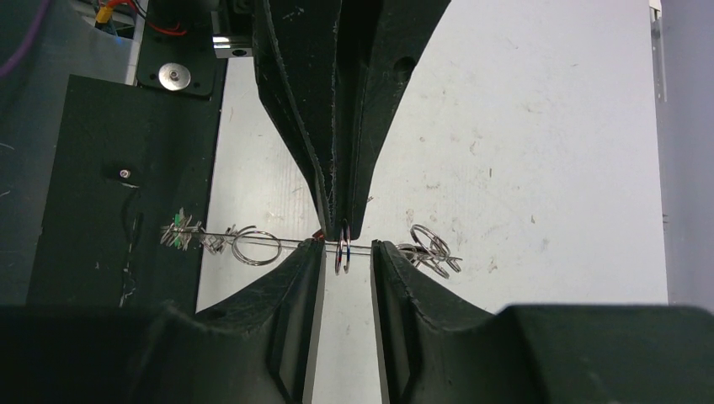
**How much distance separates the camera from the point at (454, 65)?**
0.493 metres.

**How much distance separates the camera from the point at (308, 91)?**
0.114 metres.

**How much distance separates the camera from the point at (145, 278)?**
0.336 metres.

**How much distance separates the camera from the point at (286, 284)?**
0.094 metres.

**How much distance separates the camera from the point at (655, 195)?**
0.606 metres.

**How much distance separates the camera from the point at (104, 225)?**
0.329 metres.

